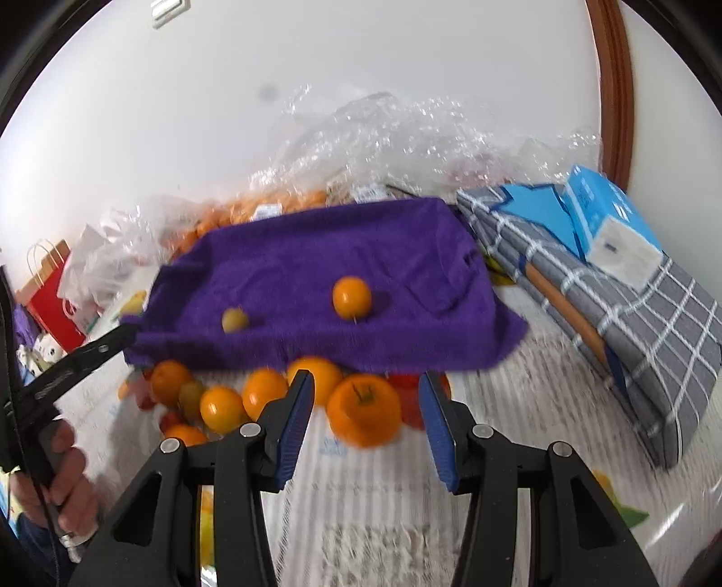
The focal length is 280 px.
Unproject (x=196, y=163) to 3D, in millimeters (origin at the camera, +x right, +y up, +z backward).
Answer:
(-329, 278, -411)

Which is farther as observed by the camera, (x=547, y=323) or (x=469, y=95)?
(x=469, y=95)

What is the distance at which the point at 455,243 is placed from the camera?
0.779 ft

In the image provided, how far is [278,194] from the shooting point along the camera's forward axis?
392 mm

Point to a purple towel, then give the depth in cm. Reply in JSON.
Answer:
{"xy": [325, 279], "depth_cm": 27.3}

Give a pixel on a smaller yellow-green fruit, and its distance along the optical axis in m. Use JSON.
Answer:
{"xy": [233, 320], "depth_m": 0.220}

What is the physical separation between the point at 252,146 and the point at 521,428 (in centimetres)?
53.2

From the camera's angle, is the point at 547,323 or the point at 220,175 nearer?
the point at 547,323

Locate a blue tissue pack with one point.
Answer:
(609, 221)

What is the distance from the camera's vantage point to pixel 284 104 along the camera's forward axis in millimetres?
355

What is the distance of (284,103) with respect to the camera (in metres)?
0.353

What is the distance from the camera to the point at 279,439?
0.072 metres

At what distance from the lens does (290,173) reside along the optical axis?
1.320 feet

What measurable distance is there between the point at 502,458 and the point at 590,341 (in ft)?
0.502

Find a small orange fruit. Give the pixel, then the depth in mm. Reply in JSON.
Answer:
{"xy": [352, 298], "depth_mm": 210}

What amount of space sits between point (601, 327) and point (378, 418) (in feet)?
0.525

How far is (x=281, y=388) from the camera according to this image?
0.548 ft

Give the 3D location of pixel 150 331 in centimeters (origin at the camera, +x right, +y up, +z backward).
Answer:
(-22.1, -2.5, -22.0)

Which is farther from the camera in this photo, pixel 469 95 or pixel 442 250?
pixel 469 95

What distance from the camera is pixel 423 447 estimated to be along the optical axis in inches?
5.80

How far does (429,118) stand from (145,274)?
1.767 feet
